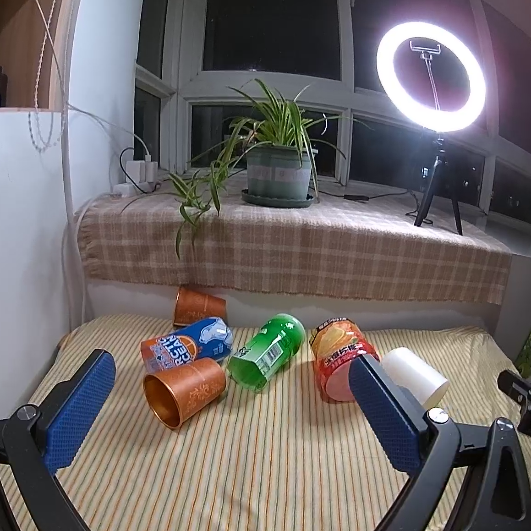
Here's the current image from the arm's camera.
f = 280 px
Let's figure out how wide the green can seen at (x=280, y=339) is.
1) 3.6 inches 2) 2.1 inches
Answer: 2)
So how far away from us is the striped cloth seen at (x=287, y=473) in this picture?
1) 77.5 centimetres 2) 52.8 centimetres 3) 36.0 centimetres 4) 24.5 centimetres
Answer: 4)
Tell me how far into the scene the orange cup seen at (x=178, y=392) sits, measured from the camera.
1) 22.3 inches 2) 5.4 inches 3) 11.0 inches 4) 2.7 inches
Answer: 3)
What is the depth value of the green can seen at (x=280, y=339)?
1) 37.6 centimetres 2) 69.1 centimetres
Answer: 1)
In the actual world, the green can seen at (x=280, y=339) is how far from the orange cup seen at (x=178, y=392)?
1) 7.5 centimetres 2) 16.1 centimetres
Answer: 2)
